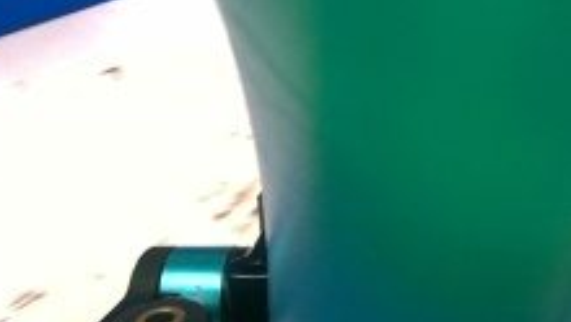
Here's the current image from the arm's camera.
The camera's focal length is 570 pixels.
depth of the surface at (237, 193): 22.2 centimetres
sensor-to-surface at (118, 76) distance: 30.4 centimetres
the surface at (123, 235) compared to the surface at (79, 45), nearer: the surface at (123, 235)
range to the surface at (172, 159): 24.3 centimetres
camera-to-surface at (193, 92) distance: 28.6 centimetres
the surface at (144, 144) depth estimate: 25.4 centimetres
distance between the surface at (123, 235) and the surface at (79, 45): 16.3 centimetres
